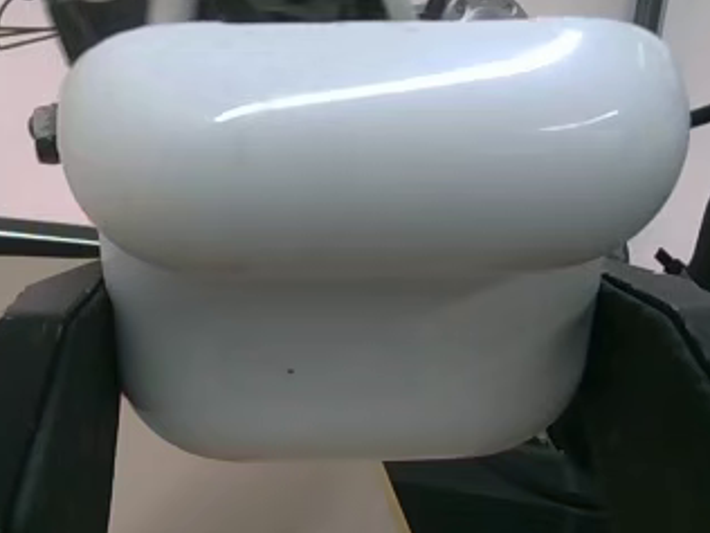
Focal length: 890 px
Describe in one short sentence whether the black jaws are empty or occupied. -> The black jaws are occupied, with a glossy white object between them.
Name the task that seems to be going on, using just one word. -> Grasping
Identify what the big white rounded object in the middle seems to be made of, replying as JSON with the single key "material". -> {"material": "plastic"}
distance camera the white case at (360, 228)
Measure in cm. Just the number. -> 7.5
